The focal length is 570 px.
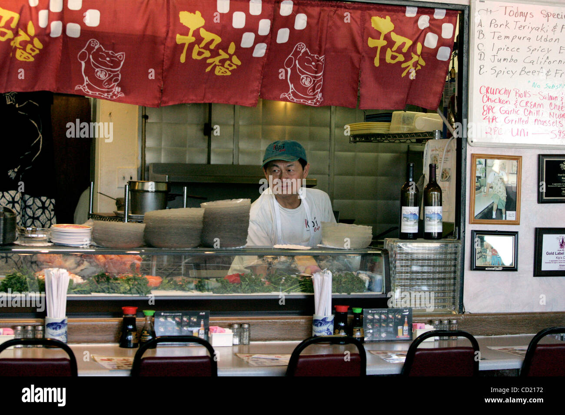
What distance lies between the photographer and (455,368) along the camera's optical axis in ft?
9.09

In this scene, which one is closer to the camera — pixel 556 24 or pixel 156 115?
pixel 556 24

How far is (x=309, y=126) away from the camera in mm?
7586

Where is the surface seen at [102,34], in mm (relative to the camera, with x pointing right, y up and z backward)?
(-1089, 1052, -3426)

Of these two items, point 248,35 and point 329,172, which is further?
point 329,172

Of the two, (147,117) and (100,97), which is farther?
(147,117)

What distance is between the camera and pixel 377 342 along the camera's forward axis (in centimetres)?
335

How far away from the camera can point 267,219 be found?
4.65 meters

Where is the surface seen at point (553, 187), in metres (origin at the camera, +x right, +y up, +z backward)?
(1.86, 0.14, -3.87)

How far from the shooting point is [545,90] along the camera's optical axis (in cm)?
381

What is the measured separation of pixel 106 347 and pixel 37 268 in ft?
1.91

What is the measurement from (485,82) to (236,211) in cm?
188

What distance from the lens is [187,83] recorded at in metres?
3.56

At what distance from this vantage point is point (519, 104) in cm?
378

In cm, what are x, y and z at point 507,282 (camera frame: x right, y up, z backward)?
(154, -51, -386)

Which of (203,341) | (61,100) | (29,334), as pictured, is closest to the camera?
(203,341)

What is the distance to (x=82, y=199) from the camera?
23.8ft

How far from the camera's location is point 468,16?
3.76 metres

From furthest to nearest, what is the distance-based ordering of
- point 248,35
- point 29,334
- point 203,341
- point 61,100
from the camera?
point 61,100
point 248,35
point 29,334
point 203,341

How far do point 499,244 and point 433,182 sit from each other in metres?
0.65

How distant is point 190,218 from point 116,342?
79cm

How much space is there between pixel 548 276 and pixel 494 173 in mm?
829

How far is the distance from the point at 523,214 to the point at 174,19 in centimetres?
263
